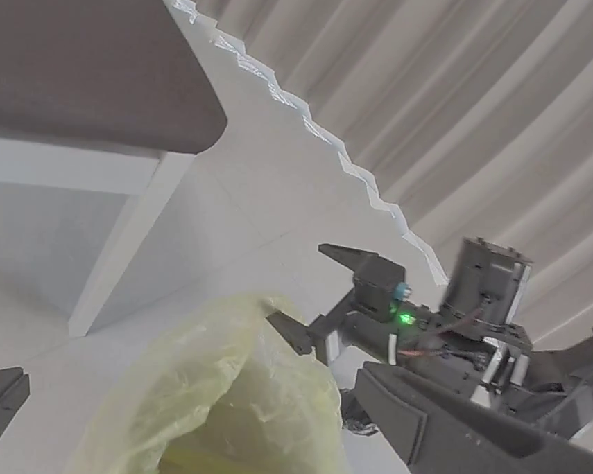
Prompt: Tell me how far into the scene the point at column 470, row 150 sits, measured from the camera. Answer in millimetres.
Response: Approximately 1291 millimeters.

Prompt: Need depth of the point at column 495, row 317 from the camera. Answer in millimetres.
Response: Roughly 266 millimeters.

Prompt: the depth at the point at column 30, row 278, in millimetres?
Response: Roughly 478 millimeters from the viewpoint.

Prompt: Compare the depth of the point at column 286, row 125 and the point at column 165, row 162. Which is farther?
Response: The point at column 286, row 125 is further away.

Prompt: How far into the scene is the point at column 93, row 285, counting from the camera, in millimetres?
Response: 380 millimeters or so.

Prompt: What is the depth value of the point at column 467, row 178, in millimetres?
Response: It's about 1280 millimeters away.

